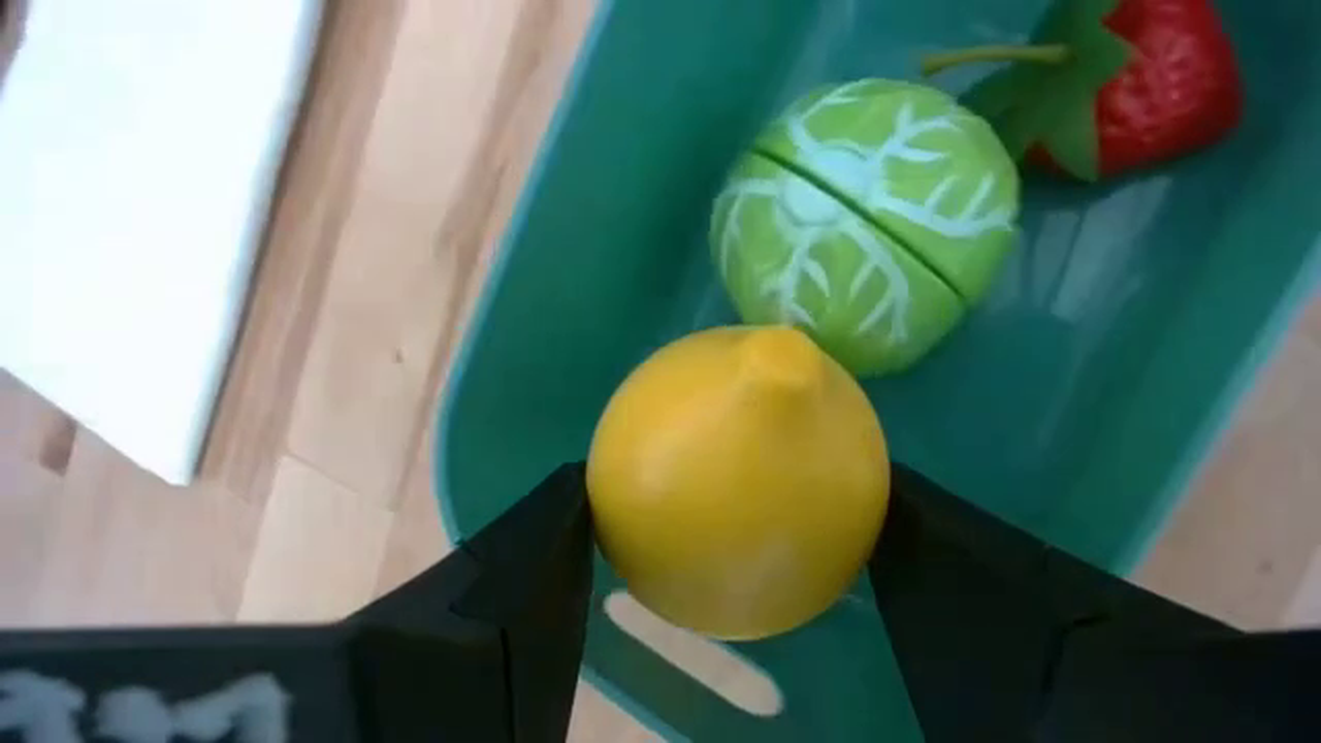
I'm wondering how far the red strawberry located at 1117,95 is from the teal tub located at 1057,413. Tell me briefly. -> ~58mm
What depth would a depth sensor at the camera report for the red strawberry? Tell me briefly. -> Depth: 106mm.
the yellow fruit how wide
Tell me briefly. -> Probably around 40mm.
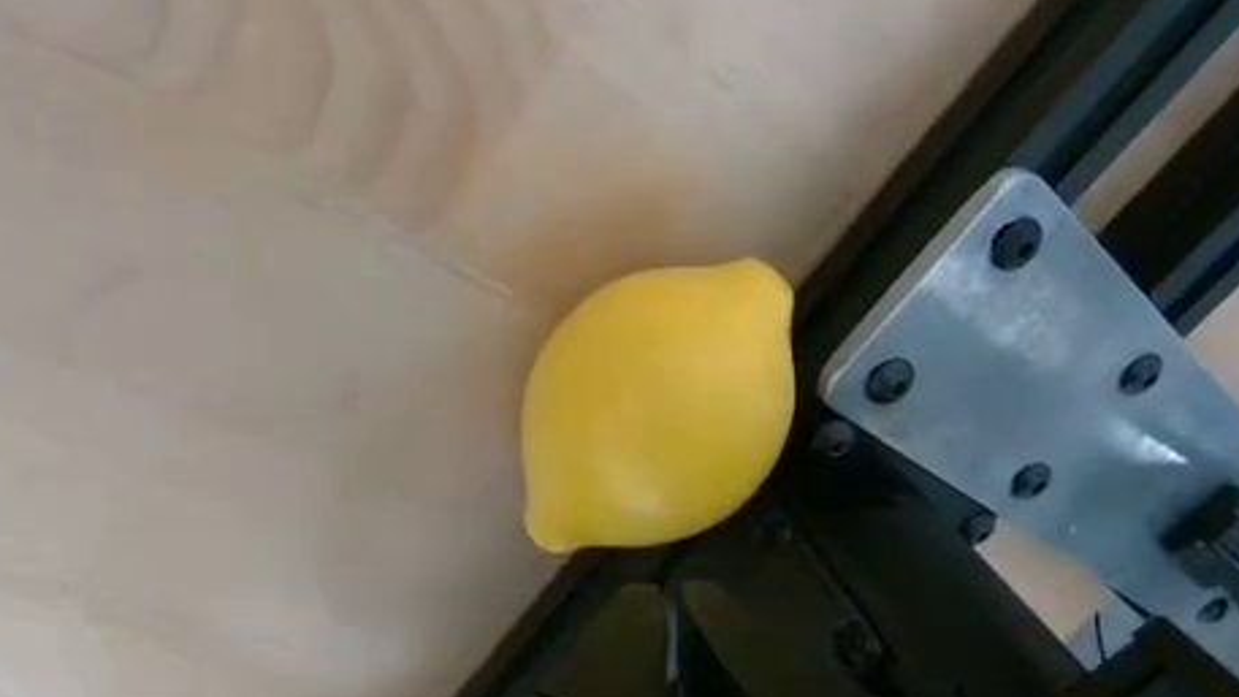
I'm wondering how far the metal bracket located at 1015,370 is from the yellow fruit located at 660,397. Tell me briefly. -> ~72mm
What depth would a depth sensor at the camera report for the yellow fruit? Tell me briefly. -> Depth: 147mm.
